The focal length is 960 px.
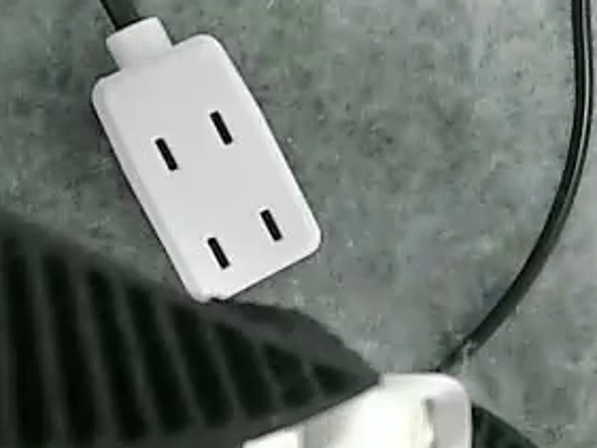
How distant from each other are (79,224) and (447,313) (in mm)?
86

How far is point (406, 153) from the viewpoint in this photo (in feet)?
0.733

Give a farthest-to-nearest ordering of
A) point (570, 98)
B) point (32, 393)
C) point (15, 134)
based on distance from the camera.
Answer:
point (570, 98), point (15, 134), point (32, 393)

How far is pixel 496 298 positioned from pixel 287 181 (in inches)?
2.56

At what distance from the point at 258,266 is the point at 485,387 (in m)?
0.070

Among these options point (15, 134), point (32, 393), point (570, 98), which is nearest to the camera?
point (32, 393)

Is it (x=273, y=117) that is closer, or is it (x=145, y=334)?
(x=145, y=334)

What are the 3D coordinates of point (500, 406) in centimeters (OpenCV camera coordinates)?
(5.0, 4.5, 23.2)

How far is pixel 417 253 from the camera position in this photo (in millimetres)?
226

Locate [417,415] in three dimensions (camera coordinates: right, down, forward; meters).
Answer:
(0.013, 0.021, 0.105)

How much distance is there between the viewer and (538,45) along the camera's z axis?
0.747 ft

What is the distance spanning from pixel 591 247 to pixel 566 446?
0.052 meters

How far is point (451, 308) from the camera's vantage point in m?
0.228

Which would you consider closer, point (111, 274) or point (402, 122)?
point (111, 274)

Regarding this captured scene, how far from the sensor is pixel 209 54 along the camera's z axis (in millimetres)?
195

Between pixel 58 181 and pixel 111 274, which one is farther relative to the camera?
pixel 58 181

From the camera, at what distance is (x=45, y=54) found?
0.208 meters

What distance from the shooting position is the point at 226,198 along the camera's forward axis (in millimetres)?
196

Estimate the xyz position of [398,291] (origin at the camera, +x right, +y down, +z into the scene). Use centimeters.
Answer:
(2.4, 1.6, 22.5)

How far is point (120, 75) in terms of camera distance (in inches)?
7.66

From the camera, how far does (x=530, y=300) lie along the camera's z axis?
0.760ft

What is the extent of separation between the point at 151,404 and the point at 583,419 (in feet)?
0.613

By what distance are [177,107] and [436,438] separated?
0.108 metres
